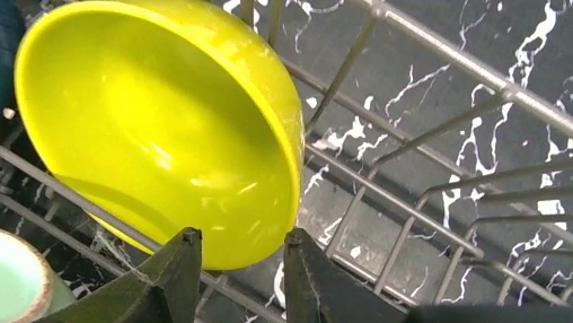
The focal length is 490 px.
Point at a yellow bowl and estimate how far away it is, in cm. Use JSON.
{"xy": [159, 102], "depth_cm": 21.4}
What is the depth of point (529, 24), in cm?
30.0
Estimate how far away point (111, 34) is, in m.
0.177
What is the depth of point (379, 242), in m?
0.284
